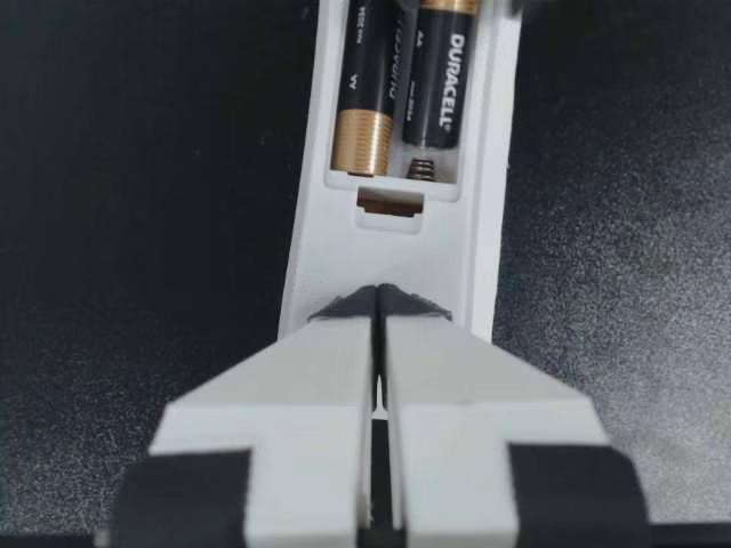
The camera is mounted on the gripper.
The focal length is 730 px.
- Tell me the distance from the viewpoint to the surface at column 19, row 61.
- Around 7.6 inches.
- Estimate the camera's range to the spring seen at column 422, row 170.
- The depth is 6.8 inches.
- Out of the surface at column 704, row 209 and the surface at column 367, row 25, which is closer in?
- The surface at column 367, row 25 is the nearer one.
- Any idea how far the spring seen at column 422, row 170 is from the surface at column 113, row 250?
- They're about 3.3 inches apart.
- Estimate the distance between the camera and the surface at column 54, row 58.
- That's 7.6 inches.
